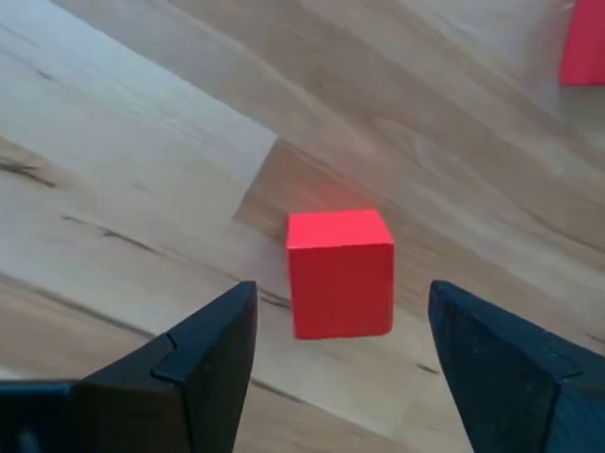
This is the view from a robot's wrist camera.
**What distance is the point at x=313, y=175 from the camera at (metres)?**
Along the camera's viewing axis, the point at x=313, y=175 is 0.137 metres out.

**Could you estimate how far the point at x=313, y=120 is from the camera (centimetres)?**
The distance from the camera to the point at x=313, y=120 is 13.1 centimetres.

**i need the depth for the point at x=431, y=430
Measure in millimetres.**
The camera sees the point at x=431, y=430 at a depth of 177 millimetres.

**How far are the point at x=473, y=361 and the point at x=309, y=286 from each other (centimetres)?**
The 3D distance between the point at x=473, y=361 and the point at x=309, y=286 comes to 4.9 centimetres.

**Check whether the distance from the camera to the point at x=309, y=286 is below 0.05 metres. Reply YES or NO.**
NO

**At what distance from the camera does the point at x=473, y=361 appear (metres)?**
The distance between the lens and the point at x=473, y=361 is 0.082 metres.

